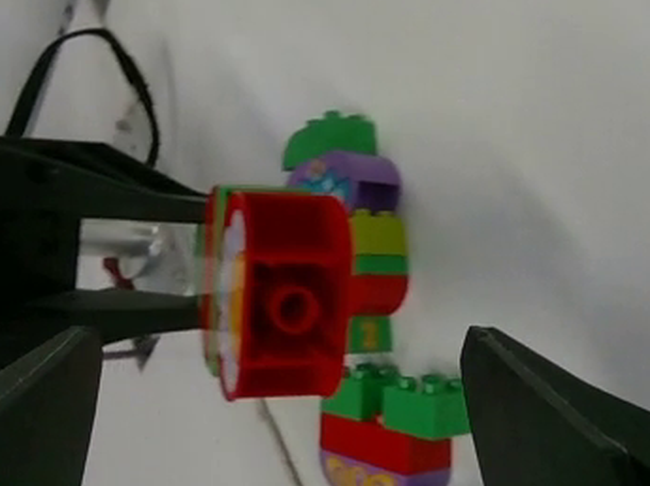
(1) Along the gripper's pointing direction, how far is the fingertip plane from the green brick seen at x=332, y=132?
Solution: 21.5 cm.
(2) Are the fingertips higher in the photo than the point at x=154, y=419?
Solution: Yes.
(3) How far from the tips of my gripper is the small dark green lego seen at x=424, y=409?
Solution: 19.6 cm.
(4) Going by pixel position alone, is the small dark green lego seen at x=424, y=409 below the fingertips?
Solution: Yes.
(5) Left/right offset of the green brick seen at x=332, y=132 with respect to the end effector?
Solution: Right by 2.5 cm.
